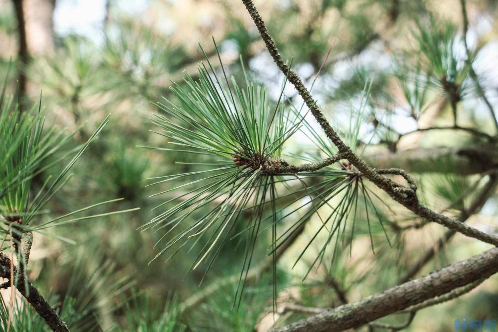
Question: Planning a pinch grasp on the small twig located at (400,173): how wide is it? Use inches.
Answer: 0.2 inches

